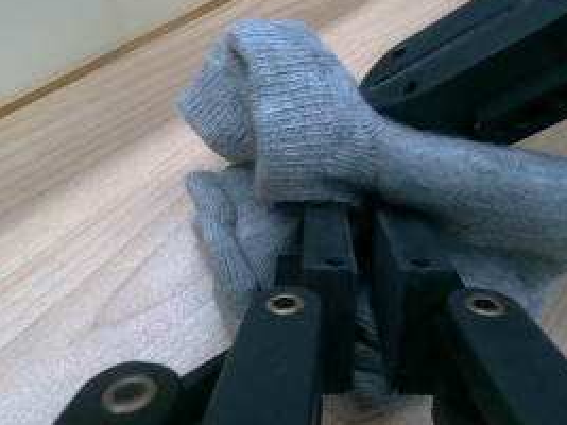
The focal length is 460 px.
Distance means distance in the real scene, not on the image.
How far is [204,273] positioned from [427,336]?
0.068 m

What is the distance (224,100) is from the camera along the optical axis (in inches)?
3.48

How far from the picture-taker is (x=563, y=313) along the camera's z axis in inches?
4.39

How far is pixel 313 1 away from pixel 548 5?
138 millimetres

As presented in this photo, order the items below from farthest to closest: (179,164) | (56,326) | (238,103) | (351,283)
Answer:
1. (179,164)
2. (56,326)
3. (238,103)
4. (351,283)

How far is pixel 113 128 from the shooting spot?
0.494ft

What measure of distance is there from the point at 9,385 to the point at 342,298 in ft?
0.277

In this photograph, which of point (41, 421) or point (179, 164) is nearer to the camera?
point (41, 421)

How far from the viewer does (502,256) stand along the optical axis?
3.43 inches

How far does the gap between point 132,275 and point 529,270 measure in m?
0.093

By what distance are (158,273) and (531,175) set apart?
0.294 ft

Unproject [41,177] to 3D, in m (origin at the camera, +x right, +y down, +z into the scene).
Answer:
(-0.071, -0.010, 0.140)

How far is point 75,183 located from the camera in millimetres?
138

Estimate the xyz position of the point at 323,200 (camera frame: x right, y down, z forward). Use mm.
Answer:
(7, -2, 84)

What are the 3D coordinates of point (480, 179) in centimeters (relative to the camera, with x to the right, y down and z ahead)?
(3.2, -0.5, 7.2)

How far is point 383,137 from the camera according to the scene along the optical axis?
0.076m

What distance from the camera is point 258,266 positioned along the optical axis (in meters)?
0.088

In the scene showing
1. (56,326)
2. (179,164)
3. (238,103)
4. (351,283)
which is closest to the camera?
(351,283)

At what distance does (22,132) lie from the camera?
15.0 cm

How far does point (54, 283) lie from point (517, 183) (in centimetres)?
10.9

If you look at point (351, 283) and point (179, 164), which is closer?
point (351, 283)

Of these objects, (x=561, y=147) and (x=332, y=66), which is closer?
(x=332, y=66)

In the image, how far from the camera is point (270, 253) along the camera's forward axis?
0.284ft
